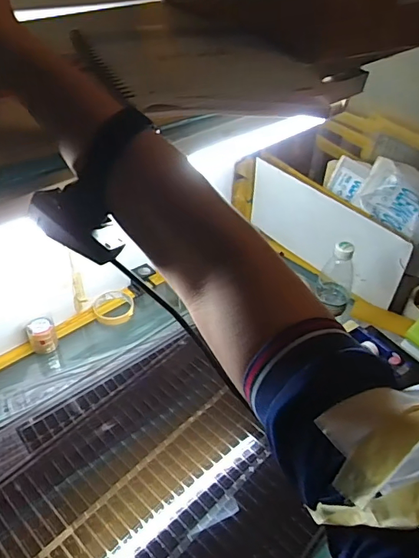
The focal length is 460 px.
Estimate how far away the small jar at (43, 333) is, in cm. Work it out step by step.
Edges: (37, 317), (46, 354)
Actual size ≈ 7.3 cm
Size in the image = sqrt((46 - 37)^2 + (354 - 317)^2) = 38 px
Depth = focal length * actual size / size in the image = 460 * 7.3 / 38 = 88.4 cm
